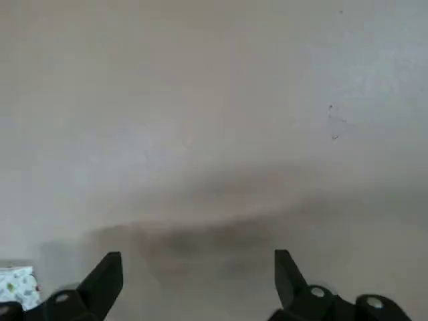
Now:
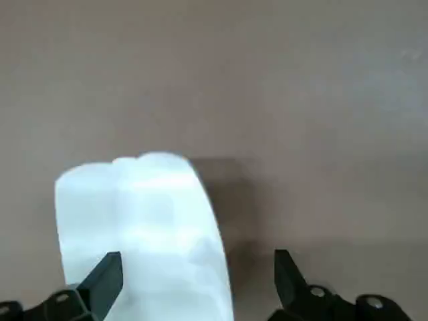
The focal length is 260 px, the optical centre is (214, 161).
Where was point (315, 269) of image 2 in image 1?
[237, 297]
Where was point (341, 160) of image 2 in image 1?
[240, 231]
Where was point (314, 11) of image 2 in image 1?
[209, 141]
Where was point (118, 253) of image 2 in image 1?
on the gripper
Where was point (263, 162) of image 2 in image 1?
[196, 235]
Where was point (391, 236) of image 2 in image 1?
hidden
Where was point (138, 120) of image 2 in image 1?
[121, 213]
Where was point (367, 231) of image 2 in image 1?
[262, 273]
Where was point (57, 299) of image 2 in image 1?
on the gripper
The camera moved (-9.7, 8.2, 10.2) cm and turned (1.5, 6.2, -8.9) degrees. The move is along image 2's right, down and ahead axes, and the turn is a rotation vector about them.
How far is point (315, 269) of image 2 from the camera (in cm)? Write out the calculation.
Match in image 1: (237, 297)
Lens distortion: small
Corrected for the turn = (237, 297) rotated by (-1.5, -6.2, 8.9) degrees = (187, 306)
Parallax in x = 187 − 315 = -128 px
Pixels from centre = 187 − 214 = -27 px
Depth = (focal length × move right − pixels from centre × move ahead) / parallax = (260 × (-9.7) − (-27) × 10.2) / (-128) = (-2522 − (-275.4)) / (-128) = -2246.6 / (-128) = 17.6 cm
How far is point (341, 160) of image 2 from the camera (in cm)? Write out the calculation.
Match in image 1: (240, 231)
Lens distortion: small
Corrected for the turn = (240, 231) rotated by (-1.5, -6.2, 8.9) degrees = (200, 239)
Parallax in x = 200 − 341 = -141 px
Pixels from centre = 200 − 214 = -14 px
Depth = (focal length × move right − pixels from centre × move ahead) / parallax = (260 × (-9.7) − (-14) × 10.2) / (-141) = (-2522 − (-142.8)) / (-141) = -2379.2 / (-141) = 16.9 cm
